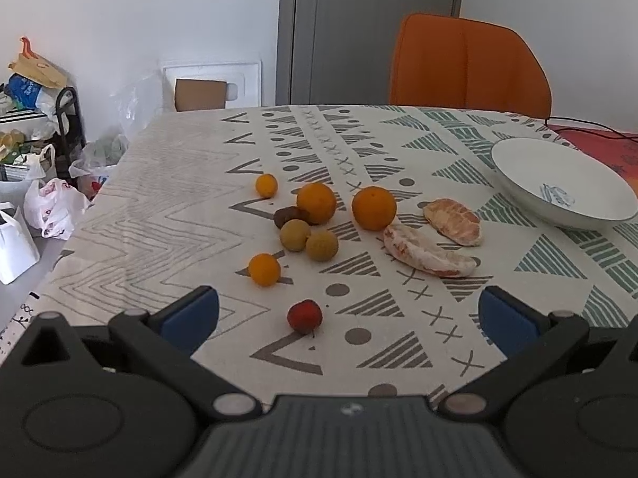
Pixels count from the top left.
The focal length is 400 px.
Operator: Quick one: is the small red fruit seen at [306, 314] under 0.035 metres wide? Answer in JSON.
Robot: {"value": true}
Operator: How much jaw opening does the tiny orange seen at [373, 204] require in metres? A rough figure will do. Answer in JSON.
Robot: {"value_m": 0.04}
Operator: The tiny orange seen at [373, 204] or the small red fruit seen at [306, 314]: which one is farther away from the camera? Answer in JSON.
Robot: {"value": "tiny orange"}
